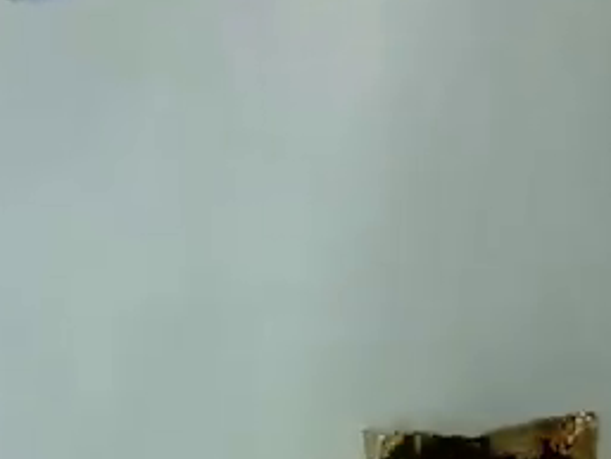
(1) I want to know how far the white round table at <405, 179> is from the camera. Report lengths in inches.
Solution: 5.3 inches
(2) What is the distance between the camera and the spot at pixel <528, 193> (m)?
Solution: 0.123 metres
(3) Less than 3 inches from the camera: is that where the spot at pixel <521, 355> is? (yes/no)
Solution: no
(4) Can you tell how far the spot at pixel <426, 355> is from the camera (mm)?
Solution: 121 millimetres
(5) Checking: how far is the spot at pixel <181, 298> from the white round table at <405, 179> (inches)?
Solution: 3.0 inches
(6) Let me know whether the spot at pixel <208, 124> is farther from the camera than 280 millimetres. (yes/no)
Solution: no
